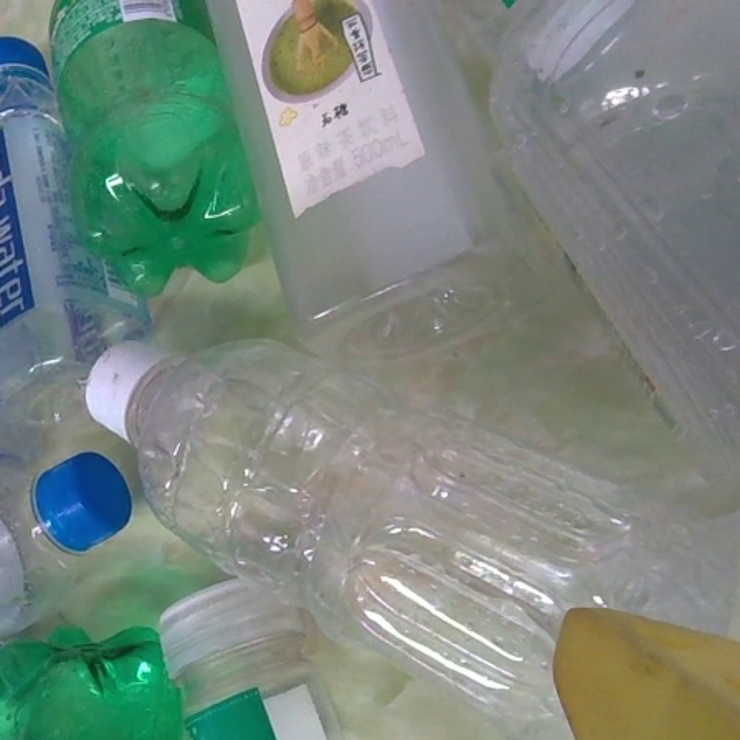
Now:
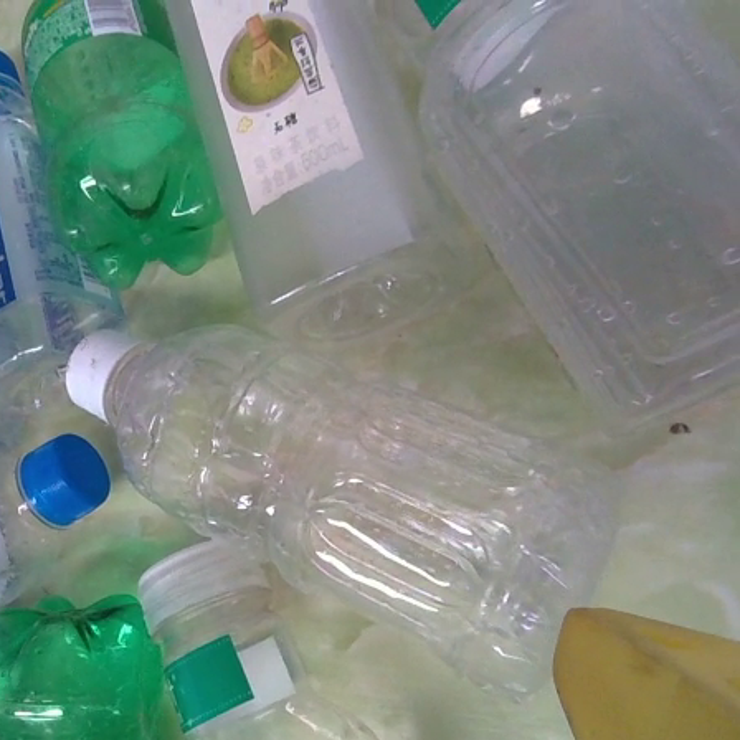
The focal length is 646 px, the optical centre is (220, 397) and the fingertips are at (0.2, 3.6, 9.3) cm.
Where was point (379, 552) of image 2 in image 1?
[436, 615]
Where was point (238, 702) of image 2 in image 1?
out of view
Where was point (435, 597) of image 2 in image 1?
[503, 671]
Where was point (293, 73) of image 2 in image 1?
[344, 58]
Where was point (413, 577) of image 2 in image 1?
[477, 646]
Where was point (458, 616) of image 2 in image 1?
[531, 697]
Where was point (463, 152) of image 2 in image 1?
[544, 147]
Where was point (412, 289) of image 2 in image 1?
[472, 304]
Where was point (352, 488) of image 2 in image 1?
[407, 537]
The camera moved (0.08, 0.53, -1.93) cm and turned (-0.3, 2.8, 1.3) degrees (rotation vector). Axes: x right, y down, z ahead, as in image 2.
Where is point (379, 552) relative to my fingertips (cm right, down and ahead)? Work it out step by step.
Match in image 1: (436, 615)
Lens distortion: small
With the camera's turn undone = (436, 615) rotated by (0.3, -2.8, -1.3) degrees = (406, 603)
Disparity in y = 603 - 552 = 51 px
Pixels from centre = 603 - 397 = 206 px
Depth = (focal length * move down - pixels from centre * move ahead) / disparity = (646 * 0.53 - 206 * (-1.93)) / 51 = (342.38 - (-397.58)) / 51 = 739.96 / 51 = 14.5 cm
Right of the camera = (x - centre x) * depth / focal length = (379 - 220) * 14.5 / 646 = 3.6 cm
Down from the camera = (y - centre y) * depth / focal length = (552 - 397) * 14.5 / 646 = 3.5 cm
Offset = (right, down, depth) - fingertips = (3.6, 3.5, 14.5) - (0.2, 3.6, 9.3) = (3.4, -0.1, 5.2) cm
Between the fingers? no
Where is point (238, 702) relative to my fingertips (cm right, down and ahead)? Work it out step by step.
Match in image 1: out of view, so can't triangulate
Depth by eye ≈ 17.6 cm
Right of the camera = (x - centre x) * depth / focal length = (238 - 220) * 17.6 / 646 = 0.5 cm
Down from the camera = (y - centre y) * depth / focal length = (702 - 397) * 17.6 / 646 = 8.3 cm
Offset = (right, down, depth) - fingertips = (0.5, 8.3, 17.6) - (0.2, 3.6, 9.3) = (0.3, 4.7, 8.3) cm
Between the fingers? no
